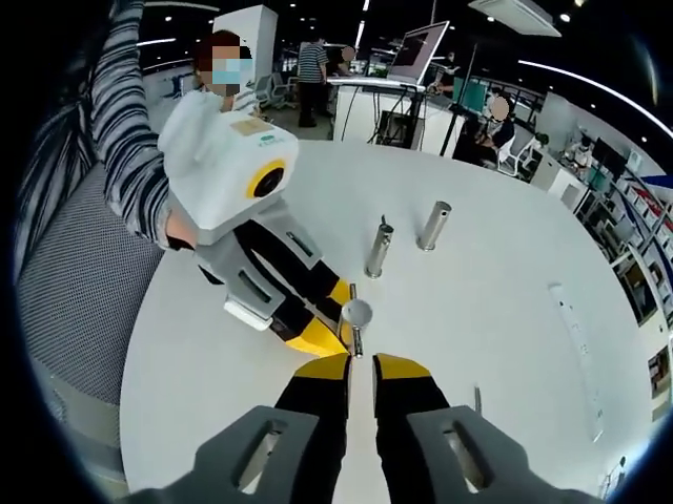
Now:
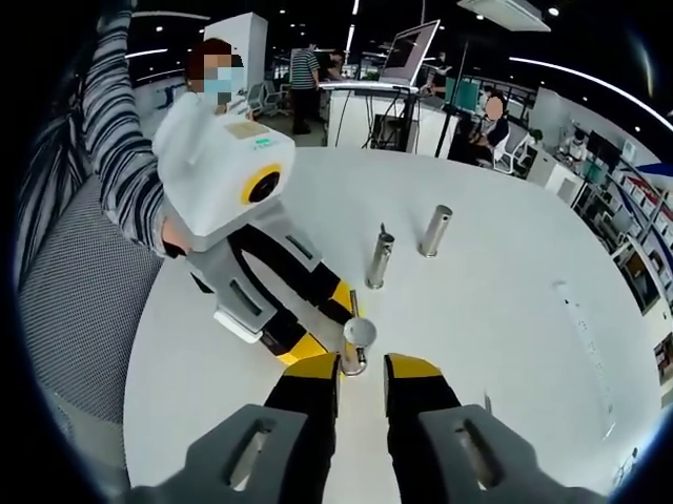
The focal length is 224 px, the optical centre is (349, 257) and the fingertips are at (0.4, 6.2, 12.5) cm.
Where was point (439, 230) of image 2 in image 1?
[437, 225]
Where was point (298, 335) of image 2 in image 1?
[306, 320]
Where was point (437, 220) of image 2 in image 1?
[436, 216]
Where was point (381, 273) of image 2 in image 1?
[380, 262]
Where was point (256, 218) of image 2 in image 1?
[259, 214]
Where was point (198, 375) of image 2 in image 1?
[203, 363]
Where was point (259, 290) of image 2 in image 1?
[267, 278]
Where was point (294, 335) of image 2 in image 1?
[303, 320]
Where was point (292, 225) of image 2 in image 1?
[293, 221]
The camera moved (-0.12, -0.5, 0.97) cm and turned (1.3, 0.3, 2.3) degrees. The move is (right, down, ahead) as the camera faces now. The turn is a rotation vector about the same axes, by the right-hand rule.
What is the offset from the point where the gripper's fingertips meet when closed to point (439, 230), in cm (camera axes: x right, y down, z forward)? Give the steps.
Match in image 1: (437, 225)
Lens distortion: small
Corrected for the turn = (437, 225) rotated by (-1.3, -0.3, -2.3) degrees = (434, 227)
Parallax in x = 434 - 439 = -5 px, too small to triangulate
Depth: about 23.8 cm
Right of the camera: about 10.1 cm
Down from the camera: about -3.1 cm
From the fingertips = (right, down, depth) - fingertips = (10.1, -3.1, 23.8) - (0.4, 6.2, 12.5) = (9.7, -9.3, 11.3) cm
Between the fingers? no
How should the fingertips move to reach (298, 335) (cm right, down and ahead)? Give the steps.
Match in image 1: (306, 320)
Lens distortion: too large to triangulate
Depth: about 13.3 cm
Right of the camera: about -3.3 cm
Down from the camera: about 4.9 cm
From the fingertips = (right, down, depth) - fingertips = (-3.3, 4.9, 13.3) - (0.4, 6.2, 12.5) = (-3.7, -1.3, 0.8) cm
Between the fingers? maybe
